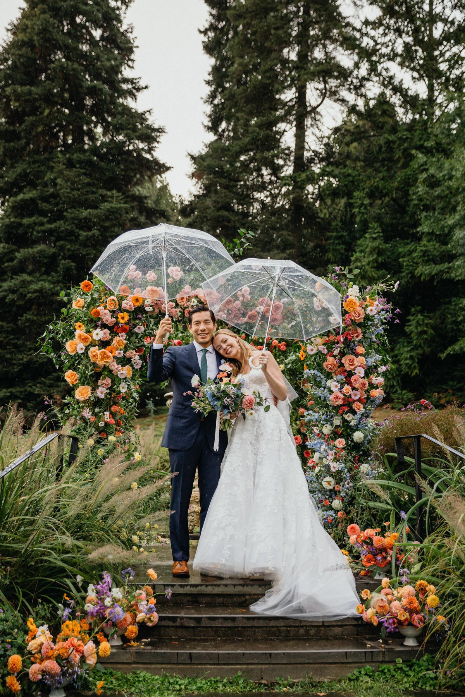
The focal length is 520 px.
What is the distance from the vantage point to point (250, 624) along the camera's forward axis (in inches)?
144

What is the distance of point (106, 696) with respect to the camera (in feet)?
9.82

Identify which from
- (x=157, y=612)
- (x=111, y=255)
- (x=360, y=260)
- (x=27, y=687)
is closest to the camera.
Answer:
(x=27, y=687)

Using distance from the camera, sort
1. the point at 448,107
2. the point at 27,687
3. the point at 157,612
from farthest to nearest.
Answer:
the point at 448,107
the point at 157,612
the point at 27,687

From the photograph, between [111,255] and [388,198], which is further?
[388,198]

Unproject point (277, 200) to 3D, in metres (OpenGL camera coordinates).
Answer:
(1.51, 4.96, -17.48)

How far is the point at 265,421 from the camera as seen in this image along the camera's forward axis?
442cm

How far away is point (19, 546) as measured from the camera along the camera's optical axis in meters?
3.30

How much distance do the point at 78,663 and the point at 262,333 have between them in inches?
114

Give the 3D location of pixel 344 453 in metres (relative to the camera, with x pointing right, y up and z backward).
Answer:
(1.07, -1.01, -5.02)

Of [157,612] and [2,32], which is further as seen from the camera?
[2,32]

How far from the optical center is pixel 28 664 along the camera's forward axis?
2.93 m

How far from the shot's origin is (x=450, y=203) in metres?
12.7

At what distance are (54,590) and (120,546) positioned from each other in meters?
0.50

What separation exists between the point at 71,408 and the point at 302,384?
8.58 ft

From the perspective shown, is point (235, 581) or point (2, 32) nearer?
point (235, 581)

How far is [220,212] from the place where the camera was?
16.6 metres

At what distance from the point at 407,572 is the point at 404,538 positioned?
34cm

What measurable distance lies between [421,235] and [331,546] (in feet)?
40.6

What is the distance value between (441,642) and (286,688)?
1.14 meters

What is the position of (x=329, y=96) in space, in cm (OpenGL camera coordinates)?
(308, 801, -1666)

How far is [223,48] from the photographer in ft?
64.2

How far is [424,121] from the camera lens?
14586mm
